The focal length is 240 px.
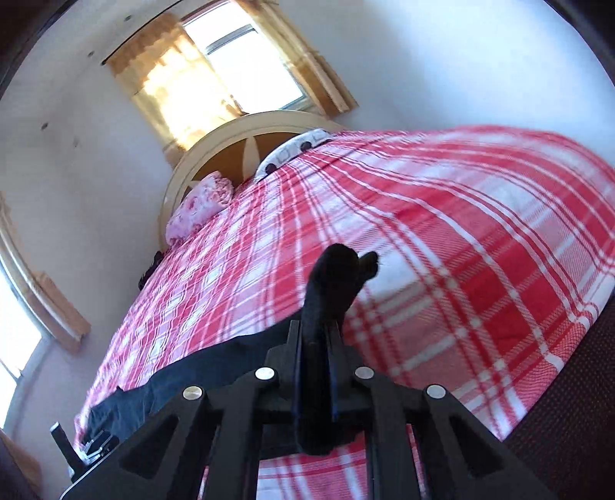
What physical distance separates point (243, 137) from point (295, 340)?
6.152ft

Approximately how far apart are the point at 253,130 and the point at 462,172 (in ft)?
5.689

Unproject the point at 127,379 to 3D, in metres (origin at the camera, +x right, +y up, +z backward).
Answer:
(-0.454, -0.287, -0.403)

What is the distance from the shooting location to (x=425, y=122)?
1493mm

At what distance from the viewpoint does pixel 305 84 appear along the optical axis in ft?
4.715

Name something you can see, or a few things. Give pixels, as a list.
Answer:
- pants (331,284)

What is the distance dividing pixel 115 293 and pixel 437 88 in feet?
10.021

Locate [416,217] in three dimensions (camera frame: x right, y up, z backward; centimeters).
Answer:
(11.4, 5.0, -23.2)

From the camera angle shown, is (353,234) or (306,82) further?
(306,82)

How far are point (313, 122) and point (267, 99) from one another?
449 mm

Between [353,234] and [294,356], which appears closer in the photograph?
[294,356]

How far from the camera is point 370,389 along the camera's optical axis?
68mm

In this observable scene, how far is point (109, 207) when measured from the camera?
5.380ft

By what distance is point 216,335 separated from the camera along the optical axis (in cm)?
28.4

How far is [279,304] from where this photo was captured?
257 mm

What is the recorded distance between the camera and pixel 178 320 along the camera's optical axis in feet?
1.574

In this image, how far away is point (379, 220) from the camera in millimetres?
270

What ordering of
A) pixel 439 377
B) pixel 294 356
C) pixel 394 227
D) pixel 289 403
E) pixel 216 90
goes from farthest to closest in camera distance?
pixel 216 90 → pixel 394 227 → pixel 439 377 → pixel 294 356 → pixel 289 403
